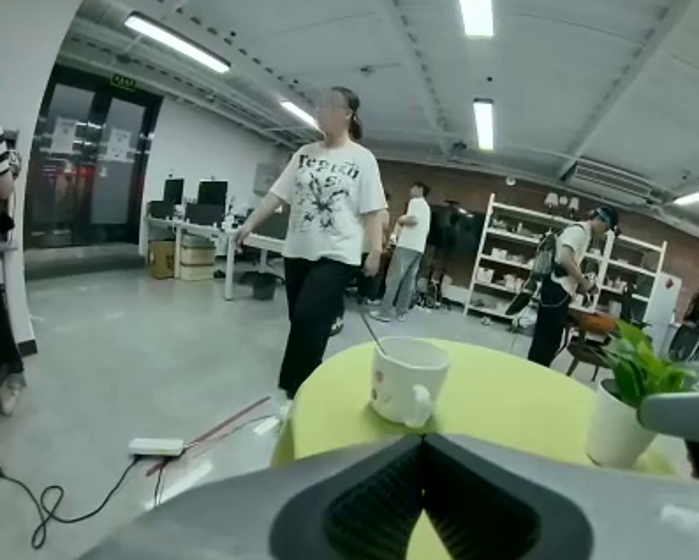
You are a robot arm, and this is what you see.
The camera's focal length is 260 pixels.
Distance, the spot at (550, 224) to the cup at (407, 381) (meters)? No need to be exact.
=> 4.3 m
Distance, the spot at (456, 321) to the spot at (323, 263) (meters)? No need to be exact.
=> 2.8 m
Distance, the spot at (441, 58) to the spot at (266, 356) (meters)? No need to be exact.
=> 3.2 m
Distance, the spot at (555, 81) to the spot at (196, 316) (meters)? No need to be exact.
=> 4.1 m
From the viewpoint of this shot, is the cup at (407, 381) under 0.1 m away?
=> no
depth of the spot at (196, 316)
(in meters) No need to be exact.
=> 2.4 m
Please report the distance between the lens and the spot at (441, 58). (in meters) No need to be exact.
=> 2.2 m
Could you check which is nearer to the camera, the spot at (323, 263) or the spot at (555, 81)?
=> the spot at (323, 263)
